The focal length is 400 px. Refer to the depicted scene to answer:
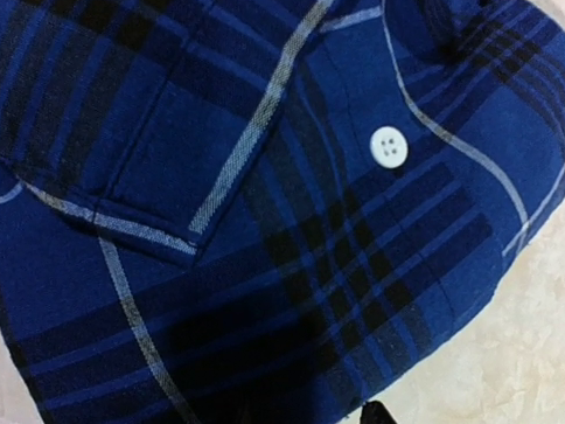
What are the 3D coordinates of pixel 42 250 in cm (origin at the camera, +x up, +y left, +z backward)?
(-1.0, 6.3, -9.2)

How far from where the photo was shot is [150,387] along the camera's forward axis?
88mm

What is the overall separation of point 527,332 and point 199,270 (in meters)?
0.158

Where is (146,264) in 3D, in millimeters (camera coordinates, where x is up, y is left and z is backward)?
(-12, 32, -90)

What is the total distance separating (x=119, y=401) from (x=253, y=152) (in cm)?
6.9

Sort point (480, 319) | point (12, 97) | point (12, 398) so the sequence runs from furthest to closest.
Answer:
1. point (480, 319)
2. point (12, 398)
3. point (12, 97)

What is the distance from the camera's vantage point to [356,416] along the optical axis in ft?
0.454

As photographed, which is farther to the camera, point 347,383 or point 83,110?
point 347,383

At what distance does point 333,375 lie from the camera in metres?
0.095

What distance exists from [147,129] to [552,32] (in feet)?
0.582

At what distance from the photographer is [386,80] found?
4.58 inches

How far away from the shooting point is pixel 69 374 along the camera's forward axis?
0.281ft

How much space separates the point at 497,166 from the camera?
0.117 meters

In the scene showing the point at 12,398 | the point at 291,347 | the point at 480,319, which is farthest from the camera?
the point at 480,319

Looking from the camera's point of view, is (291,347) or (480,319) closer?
(291,347)

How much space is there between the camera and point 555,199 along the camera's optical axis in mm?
130

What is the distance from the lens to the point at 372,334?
99 millimetres

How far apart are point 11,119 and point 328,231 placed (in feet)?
0.263

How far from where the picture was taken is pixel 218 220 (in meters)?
0.088

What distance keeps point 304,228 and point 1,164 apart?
92 mm

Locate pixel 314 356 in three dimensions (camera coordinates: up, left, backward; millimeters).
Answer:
(-36, -8, -94)

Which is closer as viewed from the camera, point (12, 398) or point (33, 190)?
point (33, 190)
